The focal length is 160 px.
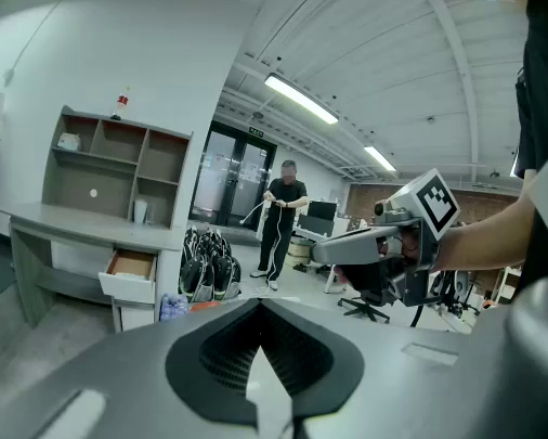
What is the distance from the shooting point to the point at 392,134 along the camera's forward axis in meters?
2.665

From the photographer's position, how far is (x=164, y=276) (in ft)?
3.176

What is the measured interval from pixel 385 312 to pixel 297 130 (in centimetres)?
365.1

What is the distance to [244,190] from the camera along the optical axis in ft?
13.066

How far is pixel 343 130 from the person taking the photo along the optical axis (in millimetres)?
2808

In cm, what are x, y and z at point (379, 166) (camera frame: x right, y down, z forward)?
(295.0, -146.3, 407.1)

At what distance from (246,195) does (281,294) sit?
2.737 metres

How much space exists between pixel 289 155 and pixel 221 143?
1867mm

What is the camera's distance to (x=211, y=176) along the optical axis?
140.13 inches

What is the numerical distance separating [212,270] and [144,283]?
3.059ft

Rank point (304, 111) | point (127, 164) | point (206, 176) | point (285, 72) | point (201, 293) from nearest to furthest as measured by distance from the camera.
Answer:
point (127, 164) < point (201, 293) < point (285, 72) < point (304, 111) < point (206, 176)

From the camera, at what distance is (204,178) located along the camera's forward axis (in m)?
3.486

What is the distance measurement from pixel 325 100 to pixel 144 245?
3117 millimetres

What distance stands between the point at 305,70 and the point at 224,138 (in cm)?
247.4

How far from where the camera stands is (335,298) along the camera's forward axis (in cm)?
211.0

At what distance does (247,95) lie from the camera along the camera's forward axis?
2.446 m

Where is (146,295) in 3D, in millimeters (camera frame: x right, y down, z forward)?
(-497, 304, 502)

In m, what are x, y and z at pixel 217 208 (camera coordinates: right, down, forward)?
(-1.346, -0.260, 3.724)

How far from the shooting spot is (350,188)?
18.589ft

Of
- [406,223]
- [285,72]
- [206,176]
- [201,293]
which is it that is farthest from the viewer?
[206,176]

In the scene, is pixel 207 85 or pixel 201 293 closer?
pixel 207 85

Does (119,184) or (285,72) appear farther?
(285,72)

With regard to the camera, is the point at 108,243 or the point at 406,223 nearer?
the point at 406,223
